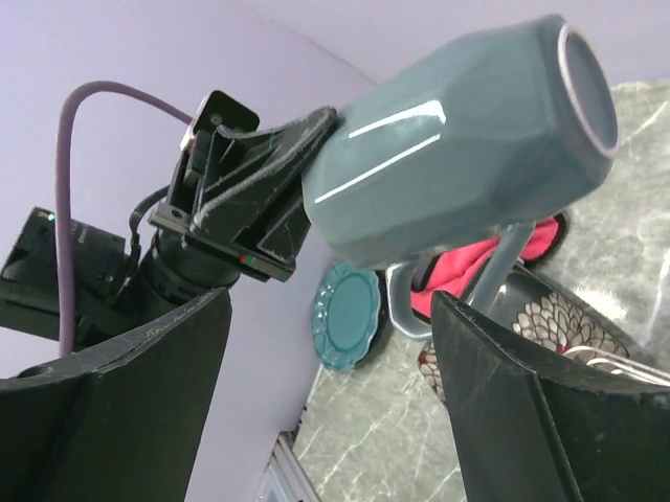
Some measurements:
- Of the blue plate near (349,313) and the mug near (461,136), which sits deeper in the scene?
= blue plate
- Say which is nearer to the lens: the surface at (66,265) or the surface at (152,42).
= surface at (66,265)
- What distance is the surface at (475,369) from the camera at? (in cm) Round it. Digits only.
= 10
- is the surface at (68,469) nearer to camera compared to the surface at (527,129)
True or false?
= True
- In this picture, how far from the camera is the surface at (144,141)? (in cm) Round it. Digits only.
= 61
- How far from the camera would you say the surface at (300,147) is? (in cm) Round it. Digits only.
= 18
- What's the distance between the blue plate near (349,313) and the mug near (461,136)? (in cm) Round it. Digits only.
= 62
